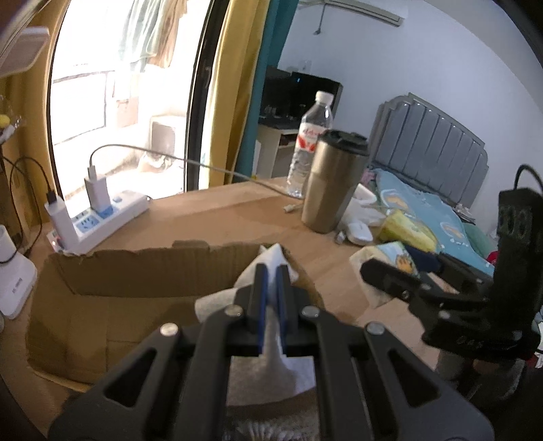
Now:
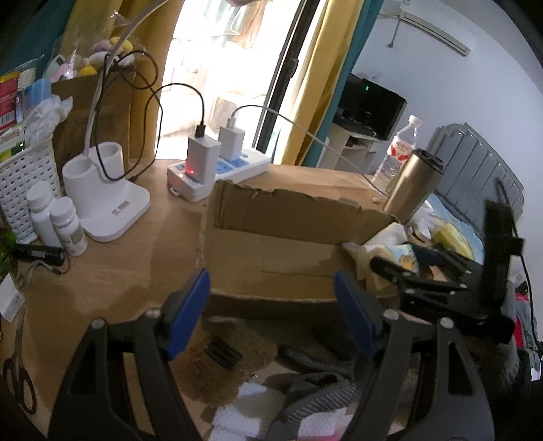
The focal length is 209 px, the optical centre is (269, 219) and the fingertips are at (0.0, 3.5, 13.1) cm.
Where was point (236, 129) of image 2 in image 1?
[95, 178]
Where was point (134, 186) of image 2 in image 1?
[26, 261]
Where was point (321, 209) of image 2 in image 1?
[156, 261]
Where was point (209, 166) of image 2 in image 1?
[64, 231]
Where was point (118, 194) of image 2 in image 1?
[15, 272]
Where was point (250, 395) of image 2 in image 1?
out of view
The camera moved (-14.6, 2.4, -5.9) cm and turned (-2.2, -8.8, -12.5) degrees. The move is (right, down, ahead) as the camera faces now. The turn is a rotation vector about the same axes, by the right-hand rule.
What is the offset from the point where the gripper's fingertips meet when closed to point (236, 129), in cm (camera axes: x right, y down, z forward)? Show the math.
Match in image 1: (95, 178)
Lens distortion: too large to triangulate
Depth by eye ≈ 31.5 cm
Right of the camera ≈ -5.4 cm
Down from the camera ≈ -14.6 cm
Offset = (right, down, depth) − fingertips = (-5.4, -14.6, 31.5) − (0.0, 3.5, 13.1) = (-5.4, -18.1, 18.4) cm
Is that point where the fingertips would close? no
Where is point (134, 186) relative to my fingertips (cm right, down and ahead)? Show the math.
Match in image 1: (26, 261)
Lens distortion: too large to triangulate
Depth by eye ≈ 24.3 cm
Right of the camera ≈ -18.9 cm
Down from the camera ≈ -4.6 cm
Offset = (right, down, depth) − fingertips = (-18.9, -4.6, 24.3) − (0.0, 3.5, 13.1) = (-18.9, -8.1, 11.2) cm
Is that point where the fingertips would close? no
